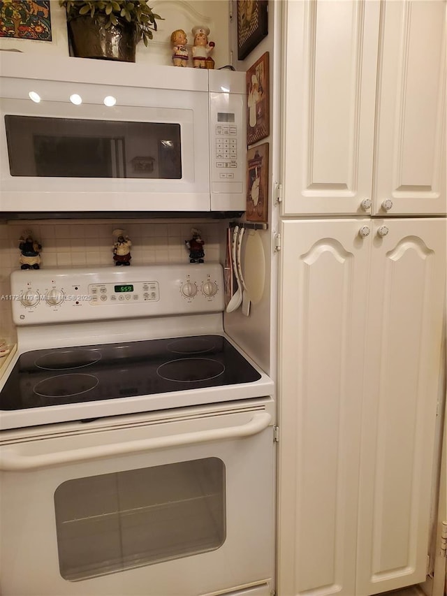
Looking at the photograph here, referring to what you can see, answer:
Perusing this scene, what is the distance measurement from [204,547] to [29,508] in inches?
19.9

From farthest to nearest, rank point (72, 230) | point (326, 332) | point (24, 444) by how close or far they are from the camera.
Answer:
point (72, 230) → point (326, 332) → point (24, 444)

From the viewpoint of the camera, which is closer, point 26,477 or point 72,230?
point 26,477

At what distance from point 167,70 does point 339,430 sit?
1166 millimetres

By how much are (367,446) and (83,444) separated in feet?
2.73

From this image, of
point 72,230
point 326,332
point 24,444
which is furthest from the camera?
point 72,230

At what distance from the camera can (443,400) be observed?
1364 mm

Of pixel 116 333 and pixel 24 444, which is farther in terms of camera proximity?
pixel 116 333

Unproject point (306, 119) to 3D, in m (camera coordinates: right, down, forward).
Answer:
(0.22, -0.46, 1.11)

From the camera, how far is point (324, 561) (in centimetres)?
132

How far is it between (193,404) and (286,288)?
15.7 inches

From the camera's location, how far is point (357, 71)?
1.12 metres

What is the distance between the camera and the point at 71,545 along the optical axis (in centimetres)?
114

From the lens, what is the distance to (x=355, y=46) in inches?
43.8

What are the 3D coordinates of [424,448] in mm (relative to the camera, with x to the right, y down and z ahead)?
(645, 482, 1368)

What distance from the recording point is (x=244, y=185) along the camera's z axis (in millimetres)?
1333

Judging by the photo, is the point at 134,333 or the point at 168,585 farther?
the point at 134,333

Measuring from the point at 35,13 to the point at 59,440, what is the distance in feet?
4.09

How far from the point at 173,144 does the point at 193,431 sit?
833 mm

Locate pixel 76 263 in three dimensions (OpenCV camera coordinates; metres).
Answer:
(-0.54, -0.13, 1.56)

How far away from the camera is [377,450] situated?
4.32 feet

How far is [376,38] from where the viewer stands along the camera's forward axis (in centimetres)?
112

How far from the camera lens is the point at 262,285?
1236 millimetres
